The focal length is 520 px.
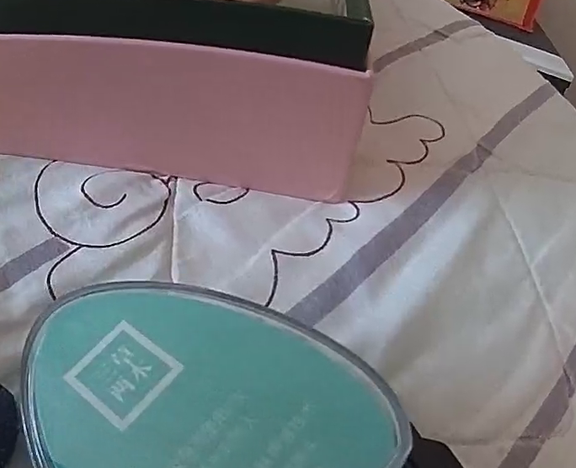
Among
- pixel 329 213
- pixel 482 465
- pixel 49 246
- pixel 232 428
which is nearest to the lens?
pixel 232 428

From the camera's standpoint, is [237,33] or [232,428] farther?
[237,33]

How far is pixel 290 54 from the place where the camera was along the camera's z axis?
4.91 inches

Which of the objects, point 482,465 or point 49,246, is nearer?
point 482,465

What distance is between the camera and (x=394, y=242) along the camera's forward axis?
5.90 inches

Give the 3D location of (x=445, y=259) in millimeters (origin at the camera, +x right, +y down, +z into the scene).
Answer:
(47, 7, 148)

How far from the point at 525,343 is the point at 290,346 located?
81 mm

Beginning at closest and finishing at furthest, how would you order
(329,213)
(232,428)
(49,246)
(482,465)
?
(232,428)
(482,465)
(49,246)
(329,213)

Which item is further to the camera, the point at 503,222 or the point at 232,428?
the point at 503,222

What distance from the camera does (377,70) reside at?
213 millimetres

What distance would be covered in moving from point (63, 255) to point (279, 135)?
0.067m

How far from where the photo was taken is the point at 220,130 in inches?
5.56

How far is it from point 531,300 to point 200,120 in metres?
0.110

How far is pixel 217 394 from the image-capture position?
0.274ft

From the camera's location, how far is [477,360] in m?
0.128

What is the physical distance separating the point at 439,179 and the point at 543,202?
0.043m

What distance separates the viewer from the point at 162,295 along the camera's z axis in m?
0.096

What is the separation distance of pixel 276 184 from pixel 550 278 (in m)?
0.092

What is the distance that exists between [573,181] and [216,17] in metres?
0.153

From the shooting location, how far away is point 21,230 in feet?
0.438

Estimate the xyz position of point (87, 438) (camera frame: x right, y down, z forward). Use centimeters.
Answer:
(-3.2, 3.4, 7.6)

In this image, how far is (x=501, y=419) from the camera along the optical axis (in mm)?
117

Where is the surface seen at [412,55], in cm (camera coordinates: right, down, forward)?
(6.0, -8.2, 22.7)
